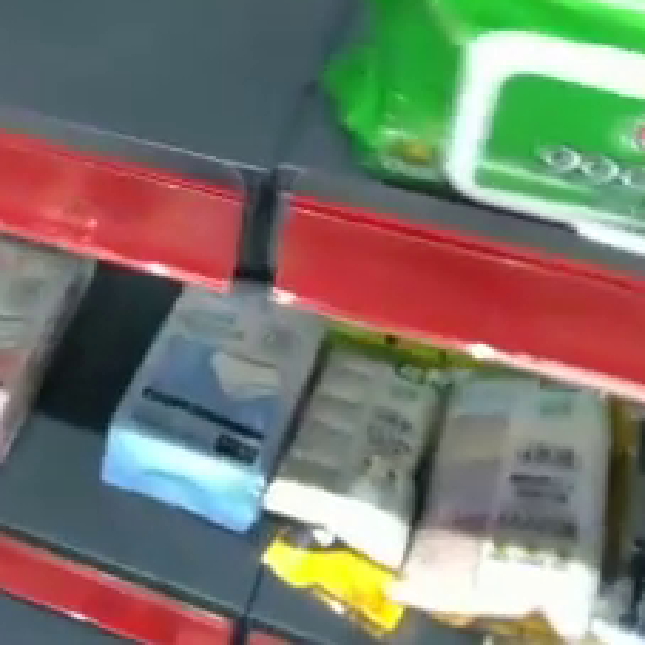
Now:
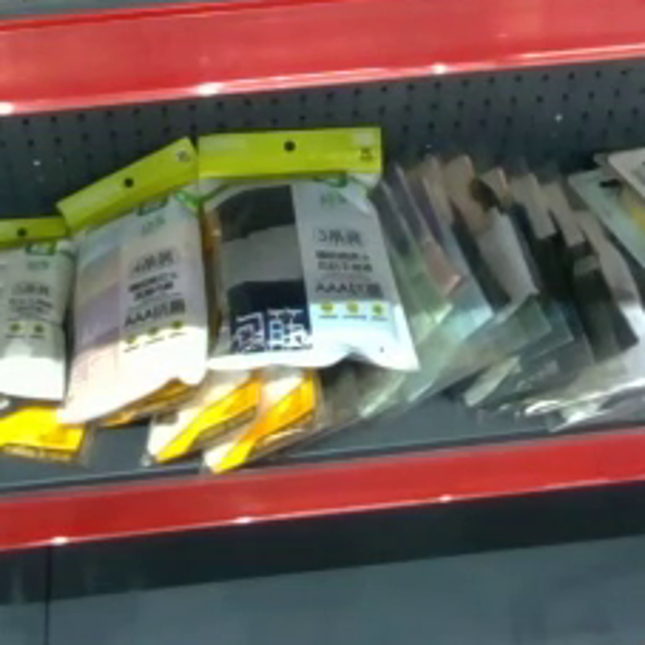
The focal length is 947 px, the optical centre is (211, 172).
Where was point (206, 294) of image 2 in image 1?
[605, 528]
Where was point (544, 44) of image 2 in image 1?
out of view
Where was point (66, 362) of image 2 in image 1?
[412, 527]
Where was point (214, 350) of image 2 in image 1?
[600, 607]
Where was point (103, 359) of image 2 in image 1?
[460, 549]
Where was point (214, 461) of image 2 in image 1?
out of view
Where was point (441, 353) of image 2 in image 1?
out of view
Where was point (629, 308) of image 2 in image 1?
out of view
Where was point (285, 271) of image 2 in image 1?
out of view
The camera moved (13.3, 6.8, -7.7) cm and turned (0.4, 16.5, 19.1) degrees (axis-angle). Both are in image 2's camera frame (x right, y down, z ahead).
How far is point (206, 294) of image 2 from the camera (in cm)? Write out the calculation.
Same point in image 1: (605, 528)
Lens distortion: small
Without the rotation = (605, 528) rotated by (-0.4, -16.5, -19.1) degrees = (402, 411)
Parallax in x = 402 - 206 = 196 px
Pixels from centre = 402 - 211 = 191 px
Depth = (focal length * move right - pixels from centre * move ahead) / parallax = (947 * 13.3 - 191 * (-7.7)) / 196 = (12595.1 - (-1470.7)) / 196 = 14065.8 / 196 = 71.8 cm
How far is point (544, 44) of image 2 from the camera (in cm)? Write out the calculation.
Same point in image 1: out of view, so can't triangulate
Depth ~ 41.5 cm
